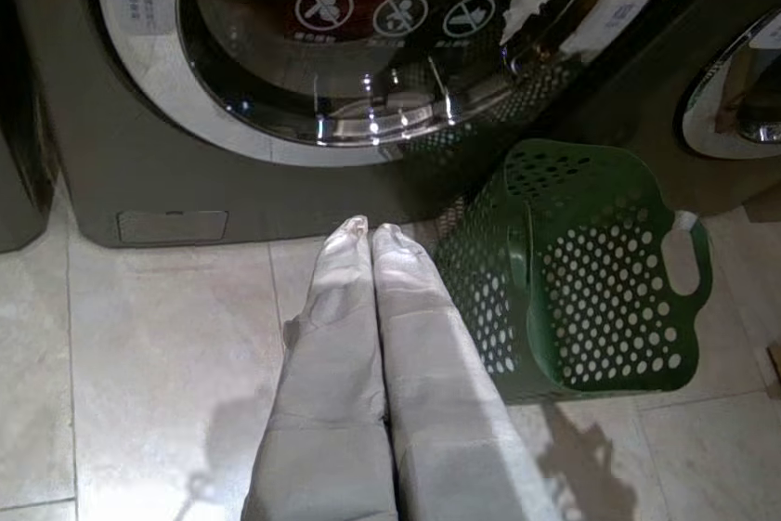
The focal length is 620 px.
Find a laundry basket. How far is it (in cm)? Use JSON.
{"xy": [551, 260], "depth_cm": 112.3}
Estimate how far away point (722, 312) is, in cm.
124.3
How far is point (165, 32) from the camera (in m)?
0.552
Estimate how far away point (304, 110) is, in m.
0.729
